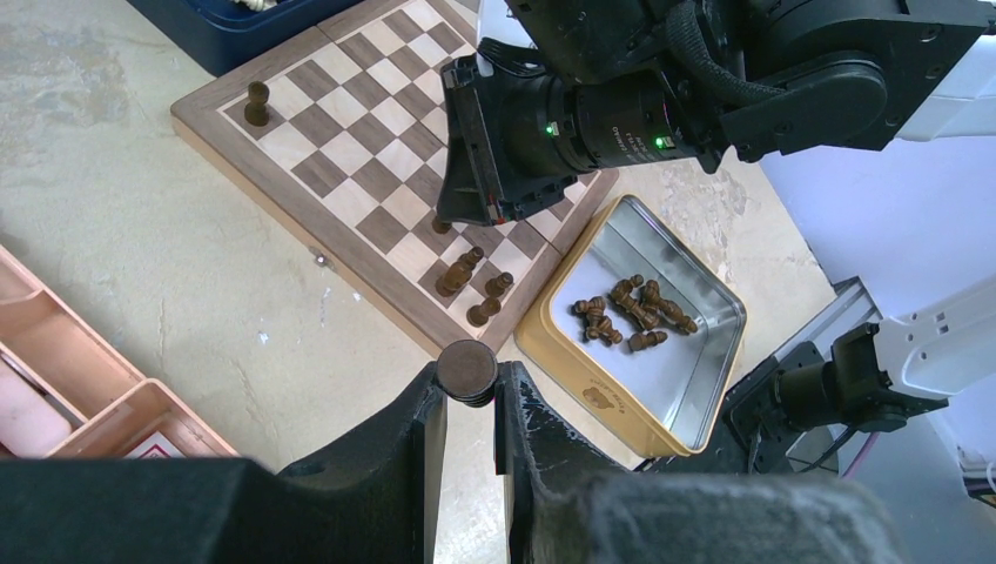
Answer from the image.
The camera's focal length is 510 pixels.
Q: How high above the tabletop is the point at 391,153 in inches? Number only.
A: 1.0
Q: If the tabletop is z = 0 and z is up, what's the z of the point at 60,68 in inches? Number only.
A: 0.0
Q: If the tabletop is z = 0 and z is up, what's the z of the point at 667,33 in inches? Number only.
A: 10.6
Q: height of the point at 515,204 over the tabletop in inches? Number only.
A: 5.3
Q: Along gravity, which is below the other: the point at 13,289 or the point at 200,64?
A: point at 200,64
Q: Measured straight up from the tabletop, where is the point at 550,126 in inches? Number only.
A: 7.4
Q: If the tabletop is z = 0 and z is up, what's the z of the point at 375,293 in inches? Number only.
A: 0.7
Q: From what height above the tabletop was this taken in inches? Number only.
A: 14.3
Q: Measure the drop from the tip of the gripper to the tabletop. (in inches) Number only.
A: 9.1
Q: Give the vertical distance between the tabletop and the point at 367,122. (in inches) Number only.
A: 1.0
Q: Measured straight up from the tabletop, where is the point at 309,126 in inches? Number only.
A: 1.0
